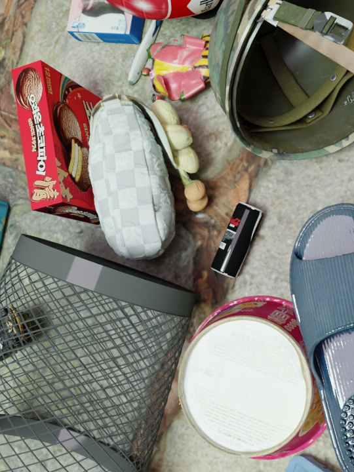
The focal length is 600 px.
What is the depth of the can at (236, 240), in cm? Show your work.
Edge pixels: (251, 205), (222, 274)
True span ≈ 8.3 cm
Span in the image = sqrt((251 - 222)^2 + (274 - 205)^2) = 75 px
Distance from the camera = focal length * true span / span in the image = 600 * 8.3 / 75 = 66.4 cm
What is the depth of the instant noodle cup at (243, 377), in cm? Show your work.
Edge pixels: (254, 295), (254, 458)
True span ≈ 16.9 cm
Span in the image = 458 - 295 = 163 px
Distance from the camera = focal length * true span / span in the image = 600 * 16.9 / 163 = 62.2 cm
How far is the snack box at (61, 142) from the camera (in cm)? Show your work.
Edge pixels: (44, 62), (68, 218)
True span ≈ 17.7 cm
Span in the image = sqrt((68 - 44)^2 + (218 - 62)^2) = 158 px
Distance from the camera = focal length * true span / span in the image = 600 * 17.7 / 158 = 67.2 cm
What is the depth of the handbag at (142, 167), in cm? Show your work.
Edge pixels: (121, 94), (152, 259)
True span ≈ 18.4 cm
Span in the image = sqrt((152 - 121)^2 + (259 - 94)^2) = 168 px
Distance from the camera = focal length * true span / span in the image = 600 * 18.4 / 168 = 65.7 cm
